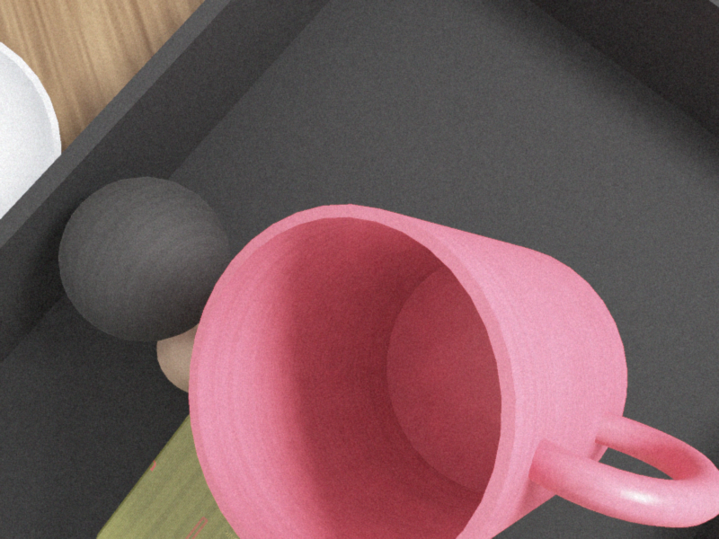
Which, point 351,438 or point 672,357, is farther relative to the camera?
point 672,357

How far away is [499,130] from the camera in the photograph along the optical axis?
0.349 metres

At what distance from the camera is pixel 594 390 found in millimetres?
202

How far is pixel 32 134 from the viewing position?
1.114ft

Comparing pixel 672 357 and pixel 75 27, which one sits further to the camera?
pixel 75 27

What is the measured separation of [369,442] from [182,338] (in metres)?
0.091

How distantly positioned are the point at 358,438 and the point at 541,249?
5.53 inches

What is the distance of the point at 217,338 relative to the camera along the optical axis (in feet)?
0.649

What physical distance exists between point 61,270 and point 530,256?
0.164 metres

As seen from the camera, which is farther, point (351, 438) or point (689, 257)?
point (689, 257)

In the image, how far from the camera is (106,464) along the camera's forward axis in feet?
1.056

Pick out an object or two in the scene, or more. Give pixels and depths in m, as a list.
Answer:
- ball (143, 258): 0.249 m

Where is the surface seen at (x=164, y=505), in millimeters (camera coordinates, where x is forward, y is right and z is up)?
(243, -65, -79)

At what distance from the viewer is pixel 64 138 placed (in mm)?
352

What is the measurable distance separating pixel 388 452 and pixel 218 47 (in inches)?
6.91

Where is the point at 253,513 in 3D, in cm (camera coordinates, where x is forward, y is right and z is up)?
(18.9, -2.7, -6.3)

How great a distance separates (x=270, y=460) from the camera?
0.685 feet

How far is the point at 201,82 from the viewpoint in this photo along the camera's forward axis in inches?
12.12
